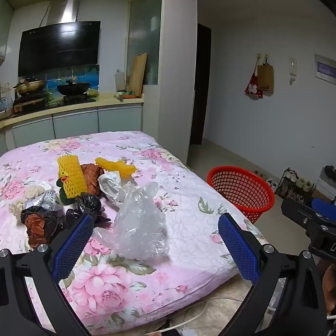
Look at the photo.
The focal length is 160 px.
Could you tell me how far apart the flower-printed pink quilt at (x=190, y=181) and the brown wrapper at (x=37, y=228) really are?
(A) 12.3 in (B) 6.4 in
(A)
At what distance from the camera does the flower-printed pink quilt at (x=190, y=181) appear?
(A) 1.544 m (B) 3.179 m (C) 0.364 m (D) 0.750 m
(C)
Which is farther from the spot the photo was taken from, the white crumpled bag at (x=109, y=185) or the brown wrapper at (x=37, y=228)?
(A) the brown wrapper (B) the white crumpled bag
(B)
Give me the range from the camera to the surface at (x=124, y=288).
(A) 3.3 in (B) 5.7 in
(B)
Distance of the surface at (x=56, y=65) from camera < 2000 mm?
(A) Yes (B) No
(A)
